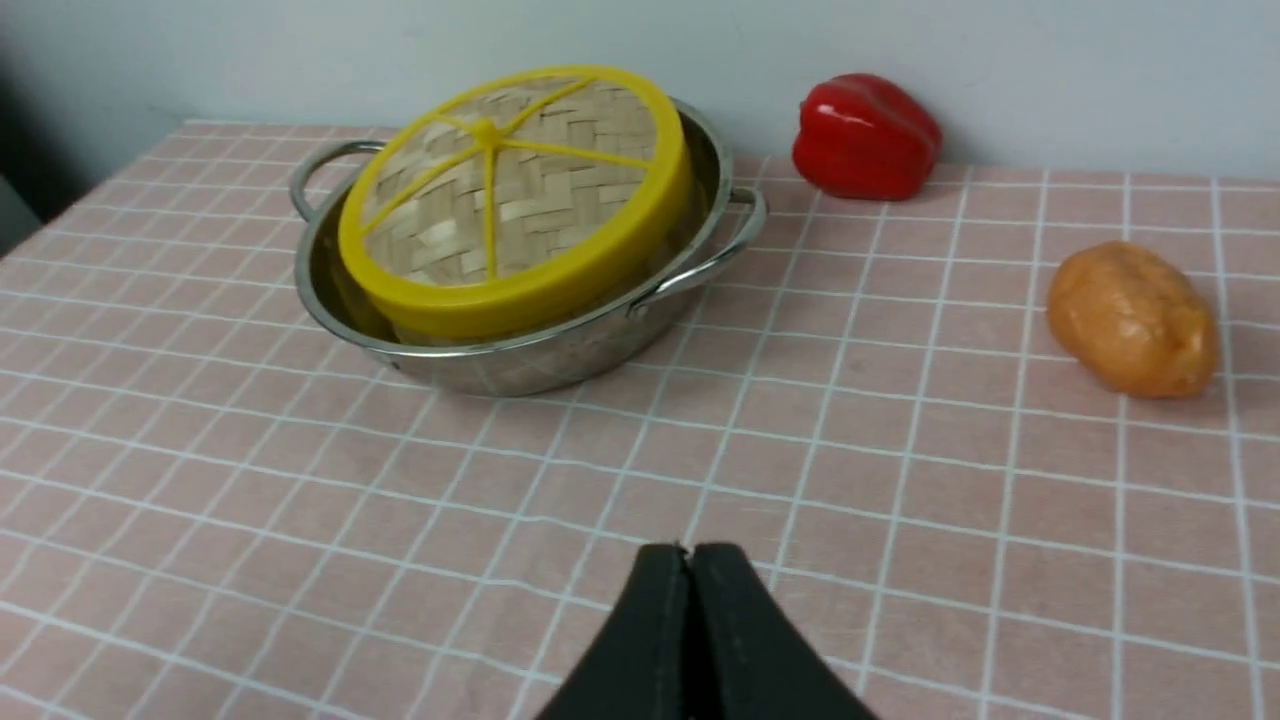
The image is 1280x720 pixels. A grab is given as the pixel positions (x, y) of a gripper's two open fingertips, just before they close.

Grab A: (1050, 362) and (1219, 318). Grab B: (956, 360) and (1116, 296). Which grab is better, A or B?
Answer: A

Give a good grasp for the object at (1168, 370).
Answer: [[1049, 367], [1215, 303]]

